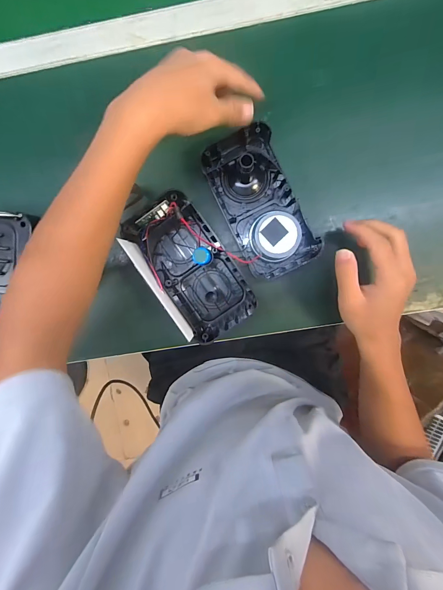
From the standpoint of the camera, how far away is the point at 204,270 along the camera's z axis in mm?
404

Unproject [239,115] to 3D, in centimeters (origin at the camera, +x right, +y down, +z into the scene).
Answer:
(1.9, -18.8, 31.3)

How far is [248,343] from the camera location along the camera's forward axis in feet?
1.945

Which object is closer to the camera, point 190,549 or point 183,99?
point 190,549

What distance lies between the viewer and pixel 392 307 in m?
0.322

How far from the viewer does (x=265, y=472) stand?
0.789ft

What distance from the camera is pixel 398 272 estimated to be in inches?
12.25

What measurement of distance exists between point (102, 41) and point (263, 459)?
521 mm

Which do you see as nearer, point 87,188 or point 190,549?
point 190,549

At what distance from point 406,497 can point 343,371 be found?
1.029ft

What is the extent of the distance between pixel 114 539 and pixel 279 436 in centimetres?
15.5

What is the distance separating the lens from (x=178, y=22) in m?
0.378

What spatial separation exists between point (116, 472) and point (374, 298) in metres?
0.304

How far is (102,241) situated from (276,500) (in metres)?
0.256

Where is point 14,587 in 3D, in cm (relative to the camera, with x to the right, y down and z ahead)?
(-10.6, 15.1, 15.4)

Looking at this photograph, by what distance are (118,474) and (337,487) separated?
0.185 meters

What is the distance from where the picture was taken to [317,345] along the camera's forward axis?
579 millimetres

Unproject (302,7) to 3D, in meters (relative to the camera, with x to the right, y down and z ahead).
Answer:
(0.100, -0.357, 0.372)

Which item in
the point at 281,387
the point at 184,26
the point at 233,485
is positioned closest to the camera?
the point at 233,485

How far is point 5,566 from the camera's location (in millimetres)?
160

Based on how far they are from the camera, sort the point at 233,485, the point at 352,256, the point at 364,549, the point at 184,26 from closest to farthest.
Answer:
1. the point at 364,549
2. the point at 233,485
3. the point at 352,256
4. the point at 184,26

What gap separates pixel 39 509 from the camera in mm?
182

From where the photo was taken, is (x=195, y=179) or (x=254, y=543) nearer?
(x=254, y=543)
